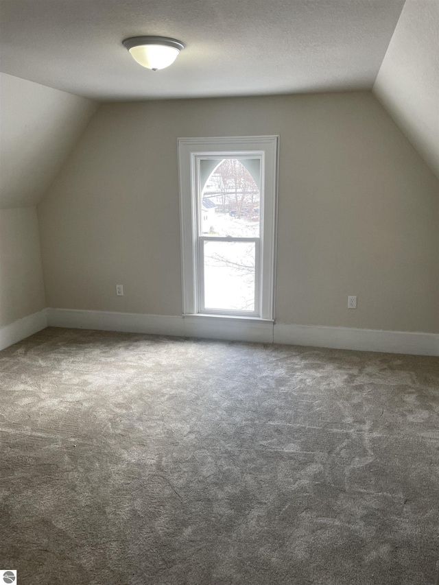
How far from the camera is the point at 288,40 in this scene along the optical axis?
2.31m

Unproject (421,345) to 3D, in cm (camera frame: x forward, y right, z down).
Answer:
(395, 176, 46)

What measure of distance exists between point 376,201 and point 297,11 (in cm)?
217

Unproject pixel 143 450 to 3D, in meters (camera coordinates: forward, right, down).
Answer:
(2.62, -0.44, 0.92)

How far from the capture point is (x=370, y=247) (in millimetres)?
3895

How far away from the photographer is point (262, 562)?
1877mm

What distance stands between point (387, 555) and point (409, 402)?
55.9 inches

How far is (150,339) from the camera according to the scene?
4445mm

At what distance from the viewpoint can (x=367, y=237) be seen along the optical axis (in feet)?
12.7

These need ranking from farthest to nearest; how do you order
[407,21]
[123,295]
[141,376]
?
1. [123,295]
2. [141,376]
3. [407,21]

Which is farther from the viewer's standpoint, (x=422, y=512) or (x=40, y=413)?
(x=40, y=413)

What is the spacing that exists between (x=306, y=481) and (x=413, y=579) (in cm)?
66

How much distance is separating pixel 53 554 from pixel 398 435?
78.5 inches

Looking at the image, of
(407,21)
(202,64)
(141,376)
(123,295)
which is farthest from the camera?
(123,295)

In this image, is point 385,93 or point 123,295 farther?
point 123,295

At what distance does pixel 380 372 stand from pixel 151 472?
205cm

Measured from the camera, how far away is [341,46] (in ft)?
7.96

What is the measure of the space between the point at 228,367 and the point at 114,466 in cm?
145

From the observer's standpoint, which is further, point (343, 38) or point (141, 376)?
point (141, 376)

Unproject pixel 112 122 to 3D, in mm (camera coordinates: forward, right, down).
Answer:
(4184, -983, -1568)

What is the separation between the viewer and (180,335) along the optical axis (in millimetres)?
4520

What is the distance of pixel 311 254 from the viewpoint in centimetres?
404

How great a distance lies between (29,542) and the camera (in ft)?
6.52
